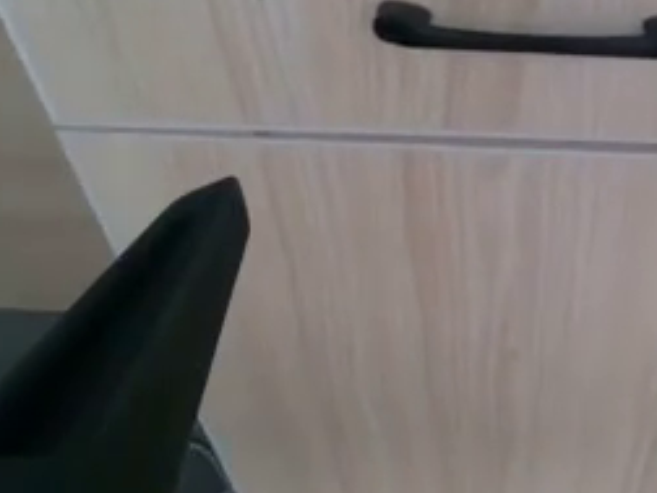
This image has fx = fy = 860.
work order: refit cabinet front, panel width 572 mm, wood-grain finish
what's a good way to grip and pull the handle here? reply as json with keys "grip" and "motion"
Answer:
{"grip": "close the fingers around the middle of the bar", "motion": "pull straight out from the front panel, slowly and evenly"}
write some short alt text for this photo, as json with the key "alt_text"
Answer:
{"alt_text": "a dark gripper finger in front of pale wood-grain cabinet fronts with a black bar handle at the top right"}
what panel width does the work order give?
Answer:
572 mm
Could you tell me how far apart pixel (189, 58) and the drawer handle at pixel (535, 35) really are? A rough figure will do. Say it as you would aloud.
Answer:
sixteen centimetres
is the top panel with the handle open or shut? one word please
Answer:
shut
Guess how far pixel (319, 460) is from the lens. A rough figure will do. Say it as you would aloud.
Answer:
seventy centimetres
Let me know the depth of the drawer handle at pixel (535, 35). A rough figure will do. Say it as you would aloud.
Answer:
thirty-six centimetres
